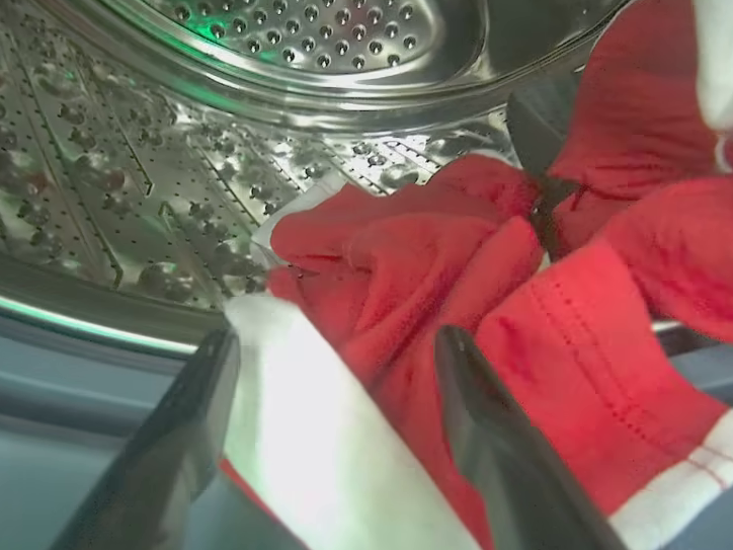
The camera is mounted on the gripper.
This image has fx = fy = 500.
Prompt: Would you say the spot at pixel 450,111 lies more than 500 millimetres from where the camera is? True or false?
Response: False.

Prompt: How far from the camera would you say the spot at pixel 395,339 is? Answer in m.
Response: 0.124 metres.

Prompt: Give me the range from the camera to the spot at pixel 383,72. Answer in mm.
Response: 377 millimetres.

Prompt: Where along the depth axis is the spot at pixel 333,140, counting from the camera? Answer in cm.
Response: I'd estimate 36.7 centimetres.

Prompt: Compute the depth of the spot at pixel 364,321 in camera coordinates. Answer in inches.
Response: Roughly 5.1 inches from the viewpoint.

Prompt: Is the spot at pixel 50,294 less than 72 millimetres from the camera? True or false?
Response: False.

